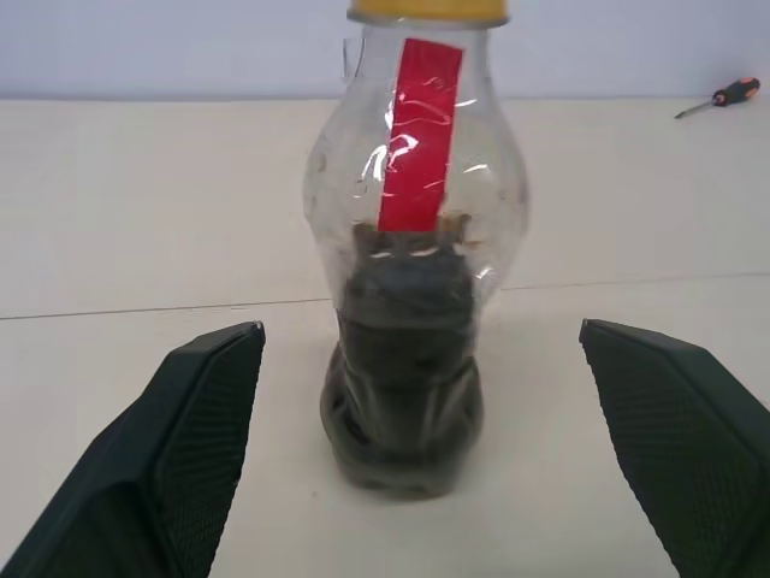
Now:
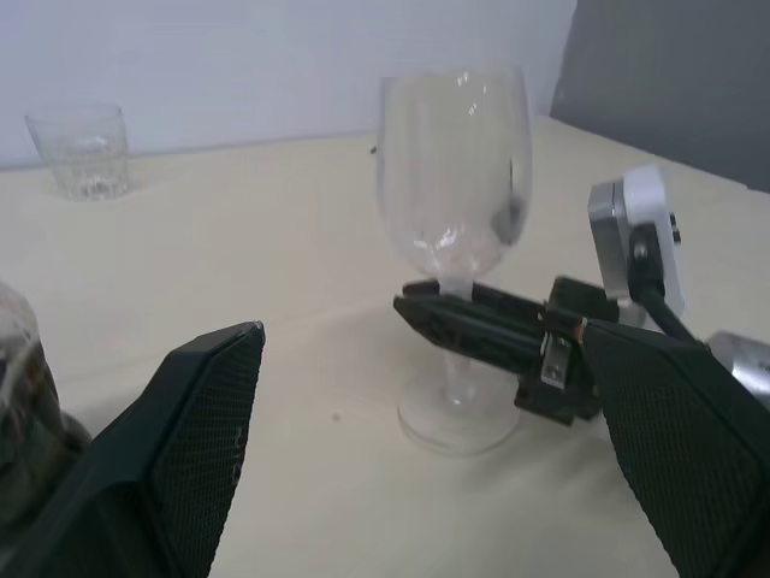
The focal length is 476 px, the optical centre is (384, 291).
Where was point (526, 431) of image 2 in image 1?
out of view
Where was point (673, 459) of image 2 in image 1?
on the gripper
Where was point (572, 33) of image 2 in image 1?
out of view
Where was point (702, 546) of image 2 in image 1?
on the gripper
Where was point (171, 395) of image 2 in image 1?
on the gripper
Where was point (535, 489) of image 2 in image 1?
out of view
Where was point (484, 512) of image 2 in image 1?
out of view
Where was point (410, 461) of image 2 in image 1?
out of view
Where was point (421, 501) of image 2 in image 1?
out of view
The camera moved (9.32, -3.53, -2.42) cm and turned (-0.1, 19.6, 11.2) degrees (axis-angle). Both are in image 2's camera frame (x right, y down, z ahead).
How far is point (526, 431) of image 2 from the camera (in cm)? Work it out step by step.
Same point in image 1: out of view, so can't triangulate
Depth by eye ≈ 26.5 cm
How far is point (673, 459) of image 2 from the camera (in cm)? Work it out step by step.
Same point in image 1: it moves with the camera, so can't triangulate
Depth by eye ≈ 7.2 cm
